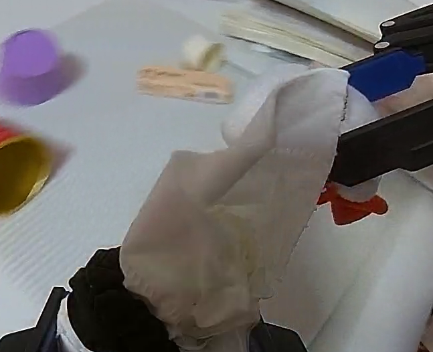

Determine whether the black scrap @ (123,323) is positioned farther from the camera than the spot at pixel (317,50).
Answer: no
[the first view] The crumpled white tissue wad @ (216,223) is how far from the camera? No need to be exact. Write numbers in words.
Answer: eight centimetres
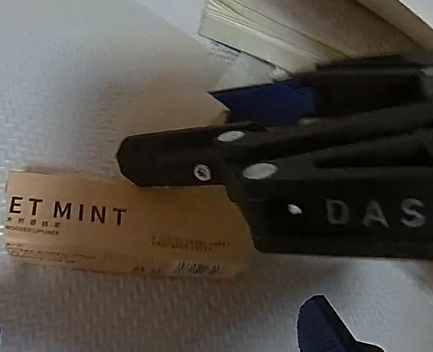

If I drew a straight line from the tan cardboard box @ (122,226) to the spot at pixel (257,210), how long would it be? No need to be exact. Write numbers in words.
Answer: six centimetres
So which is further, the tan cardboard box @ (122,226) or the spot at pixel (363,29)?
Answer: the spot at pixel (363,29)
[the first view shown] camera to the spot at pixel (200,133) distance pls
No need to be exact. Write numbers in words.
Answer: thirty-seven centimetres
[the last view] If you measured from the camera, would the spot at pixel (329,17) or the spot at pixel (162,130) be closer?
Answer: the spot at pixel (162,130)
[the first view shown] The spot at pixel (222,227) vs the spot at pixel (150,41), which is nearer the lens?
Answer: the spot at pixel (222,227)
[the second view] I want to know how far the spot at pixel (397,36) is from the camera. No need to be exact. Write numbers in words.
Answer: twenty-four centimetres
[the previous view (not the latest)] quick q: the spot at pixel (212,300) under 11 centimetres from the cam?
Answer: yes
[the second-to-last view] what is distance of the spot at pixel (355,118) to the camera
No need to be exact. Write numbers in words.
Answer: thirteen centimetres
